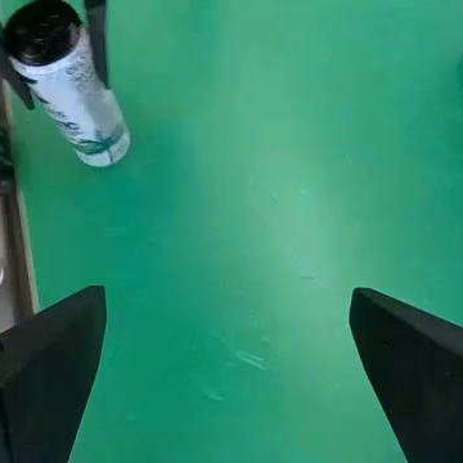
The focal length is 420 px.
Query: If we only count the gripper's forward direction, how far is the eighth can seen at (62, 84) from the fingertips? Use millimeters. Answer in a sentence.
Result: Along the gripper's pointing direction, the eighth can seen at (62, 84) lies ahead of the fingertips by 220mm.
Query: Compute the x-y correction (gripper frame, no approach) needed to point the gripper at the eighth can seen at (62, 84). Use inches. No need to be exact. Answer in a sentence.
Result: The alignment correction needed for the eighth can seen at (62, 84) in the end effector's frame is 4in to the left and 2in up.
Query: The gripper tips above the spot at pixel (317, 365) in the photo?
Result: Yes.
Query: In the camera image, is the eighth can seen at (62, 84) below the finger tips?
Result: No.
